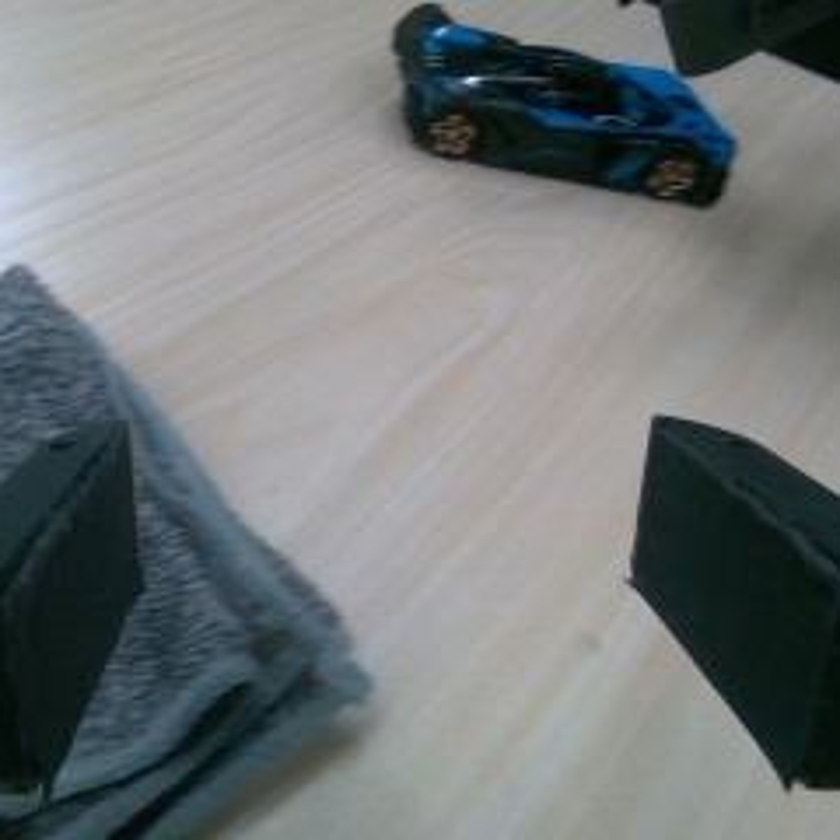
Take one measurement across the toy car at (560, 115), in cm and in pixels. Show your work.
Physical size: about 13.5 cm
Edge pixels: (402, 70), (728, 164)
Size in the image = sqrt((728 - 402)^2 + (164 - 70)^2) = 339 px
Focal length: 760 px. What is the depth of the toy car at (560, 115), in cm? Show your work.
Depth = focal length * physical size / size in the image = 760 * 13.5 / 339 = 30.3 cm
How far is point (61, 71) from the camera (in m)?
0.321
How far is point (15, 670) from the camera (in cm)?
6.8
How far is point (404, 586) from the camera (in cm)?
18.6
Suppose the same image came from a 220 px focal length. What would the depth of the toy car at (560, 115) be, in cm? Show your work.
Depth = focal length * physical size / size in the image = 220 * 13.5 / 339 = 8.8 cm
